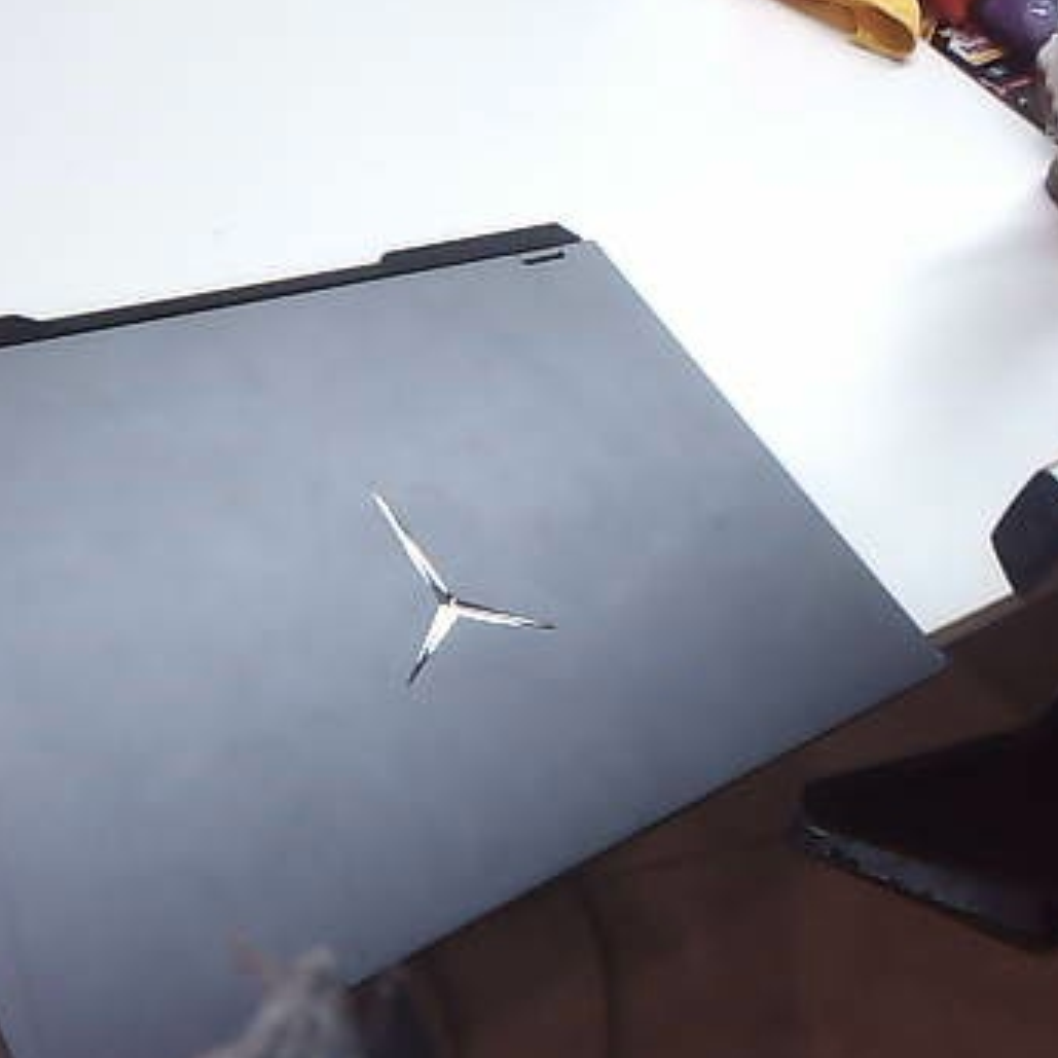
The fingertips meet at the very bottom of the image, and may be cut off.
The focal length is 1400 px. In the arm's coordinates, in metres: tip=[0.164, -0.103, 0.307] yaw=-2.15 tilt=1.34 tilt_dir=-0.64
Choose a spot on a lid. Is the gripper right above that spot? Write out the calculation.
Lid: at (368, 643)
Spot straight below the gripper: below the picture
Offset right in the picture: about 0.041 m
Offset up in the picture: about 0.250 m
Picture right, in the arm's axes = (cos(yaw), sin(yaw)) = (cos(-2.15), sin(-2.15)) = (-0.547, -0.837)
Picture up, in the arm's axes = (-sin(yaw), cos(yaw)) = (0.837, -0.547)
Move = offset right * picture right + offset up * picture up = 0.041 * (-0.547, -0.837) + 0.250 * (0.837, -0.547) = (0.187, -0.171) m
Target = tip + move = (0.164, -0.103) + (0.187, -0.171) = (0.351, -0.274) m
Distance to move = sqrt(0.187^2 + (-0.171)^2) = 0.253 m
Lined up (within 0.02 m)? 0.253 >= 0.02, so no
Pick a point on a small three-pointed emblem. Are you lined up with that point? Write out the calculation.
Small three-pointed emblem: at (439, 596)
Spot straight below the gripper: below the picture
Offset right in the picture: about 0.064 m
Offset up in the picture: about 0.276 m
Picture right, in the arm's axes = (cos(yaw), sin(yaw)) = (cos(-2.15), sin(-2.15)) = (-0.547, -0.837)
Picture up, in the arm's axes = (-sin(yaw), cos(yaw)) = (0.837, -0.547)
Move = offset right * picture right + offset up * picture up = 0.064 * (-0.547, -0.837) + 0.276 * (0.837, -0.547) = (0.196, -0.205) m
Target = tip + move = (0.164, -0.103) + (0.196, -0.205) = (0.360, -0.308) m
Distance to move = sqrt(0.196^2 + (-0.205)^2) = 0.284 m
Lined up (within 0.02 m)? 0.284 >= 0.02, so no
